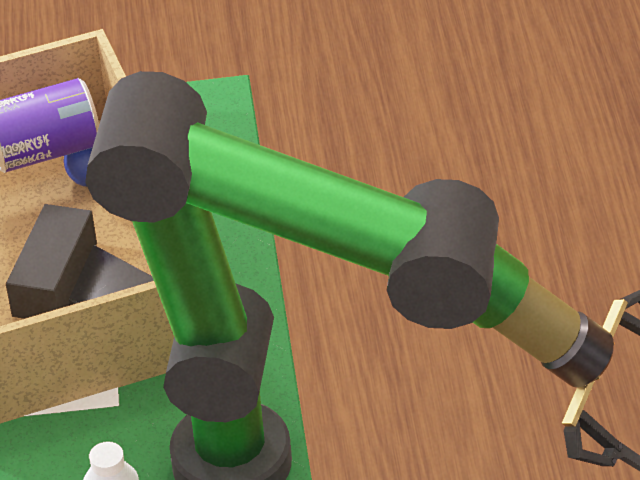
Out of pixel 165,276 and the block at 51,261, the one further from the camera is the block at 51,261.
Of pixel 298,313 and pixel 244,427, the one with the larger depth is pixel 298,313.
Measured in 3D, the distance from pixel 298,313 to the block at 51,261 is 4.3 feet.
